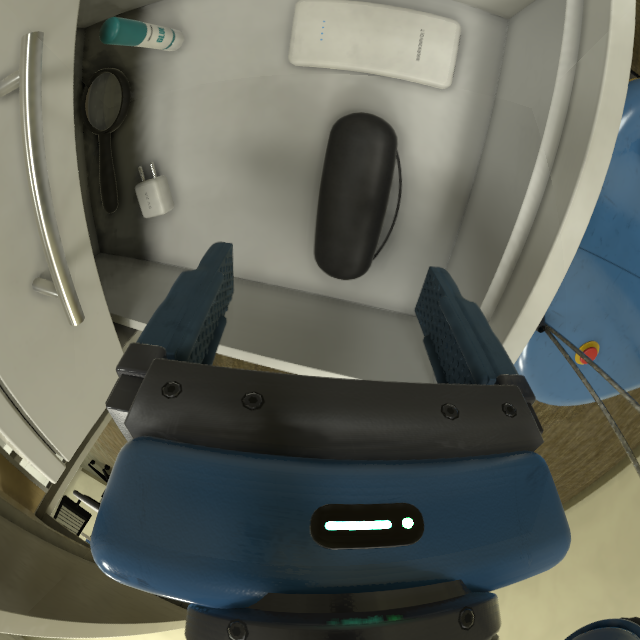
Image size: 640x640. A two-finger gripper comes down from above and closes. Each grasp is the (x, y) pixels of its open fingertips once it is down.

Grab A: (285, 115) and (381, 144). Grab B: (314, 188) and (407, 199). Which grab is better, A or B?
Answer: B

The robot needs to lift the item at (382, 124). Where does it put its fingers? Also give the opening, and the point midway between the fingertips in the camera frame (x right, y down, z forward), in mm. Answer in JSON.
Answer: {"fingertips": [[312, 188], [408, 207]], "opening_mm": 90, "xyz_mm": [37, -113, 271]}

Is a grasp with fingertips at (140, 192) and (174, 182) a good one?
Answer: Yes

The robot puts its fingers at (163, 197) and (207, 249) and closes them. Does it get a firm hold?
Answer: No

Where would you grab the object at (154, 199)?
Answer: [[140, 167], [180, 221]]

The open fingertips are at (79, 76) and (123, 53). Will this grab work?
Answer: No

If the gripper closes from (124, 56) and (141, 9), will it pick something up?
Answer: Yes

